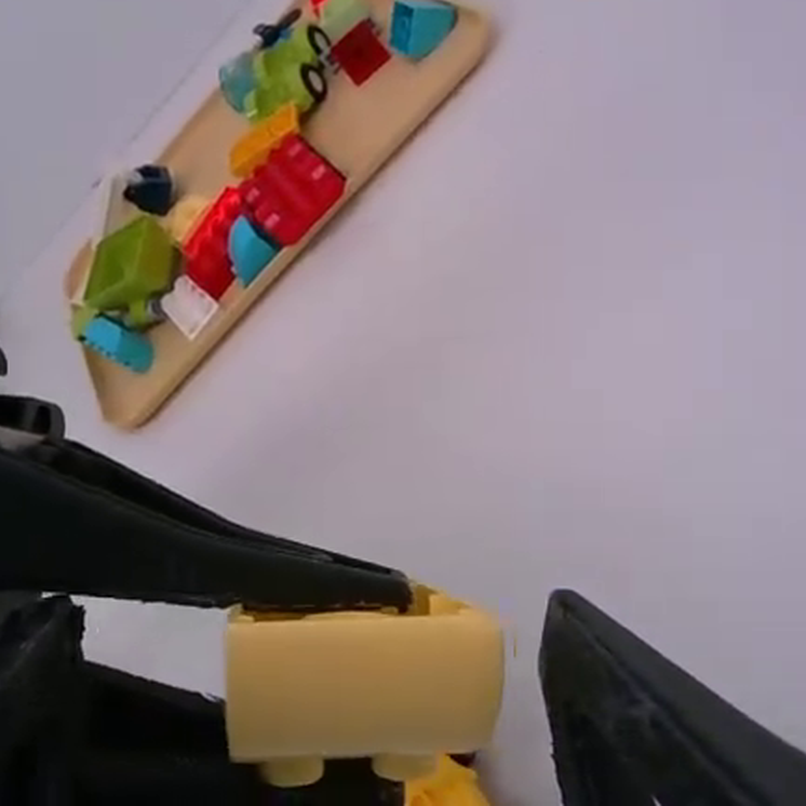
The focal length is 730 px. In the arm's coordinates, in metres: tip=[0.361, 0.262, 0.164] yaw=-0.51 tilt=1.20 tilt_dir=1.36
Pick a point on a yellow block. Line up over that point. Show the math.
Yellow block: pixel (362, 684)
Spot straight below the gripper: (313, 635)
Gap right in the image ≈ 0.007 m
Gap up in the image ≈ -0.006 m
Image right, in the arm's axes = (cos(yaw), sin(yaw)) = (cos(-0.51), sin(-0.51)) = (0.873, -0.488)
Image up, in the arm's axes = (-sin(yaw), cos(yaw)) = (0.488, 0.873)
Move = gap right × image right + gap up × image up = 0.007 × (0.873, -0.488) + (-0.006) × (0.488, 0.873) = (0.003, -0.009) m
Goal = tip + move = (0.361, 0.262) + (0.003, -0.009) = (0.364, 0.253) m
Length of the move = √(0.003² + (-0.009)²) = 0.009 m
Lined up already (within 0.02 m)? 0.009 < 0.02, so yes
